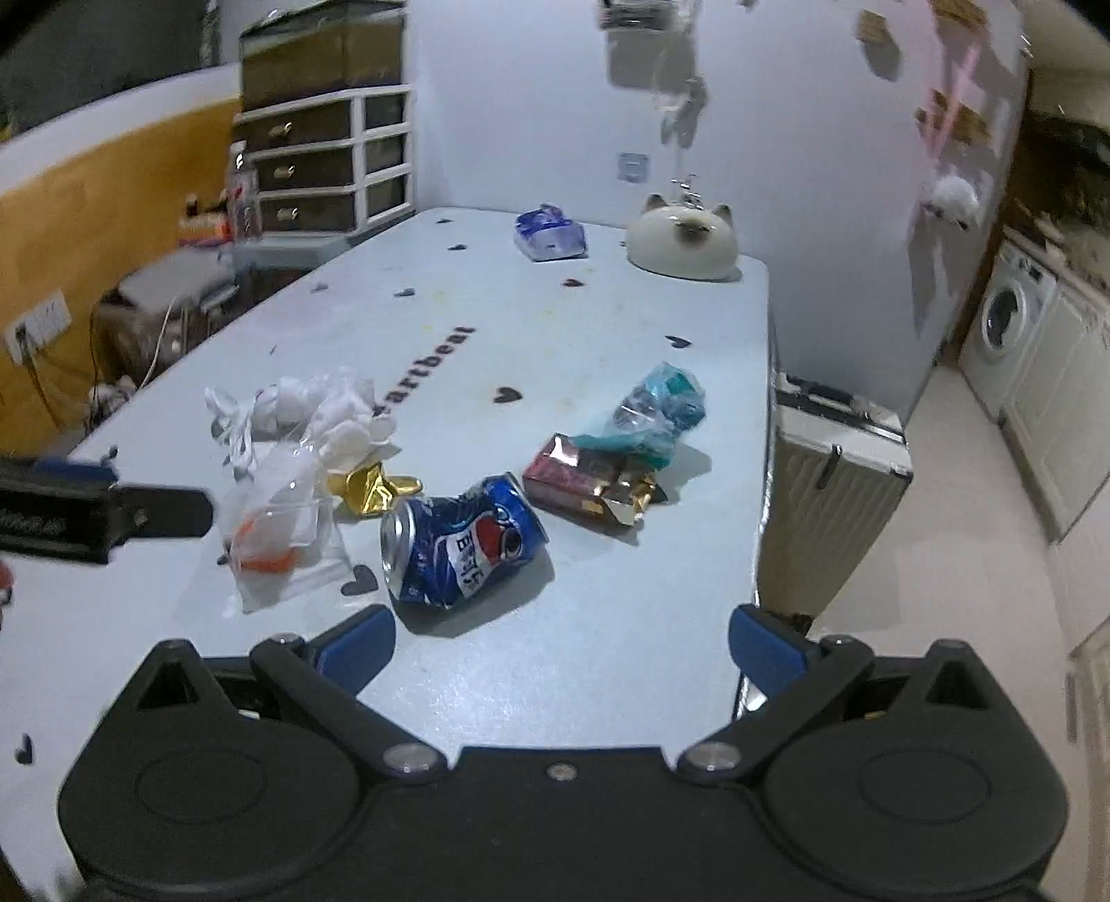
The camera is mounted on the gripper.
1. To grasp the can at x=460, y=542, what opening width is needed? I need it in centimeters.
6.5 centimeters.
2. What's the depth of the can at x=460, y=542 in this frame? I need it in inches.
11.8 inches.
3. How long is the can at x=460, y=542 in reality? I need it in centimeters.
10.5 centimeters.
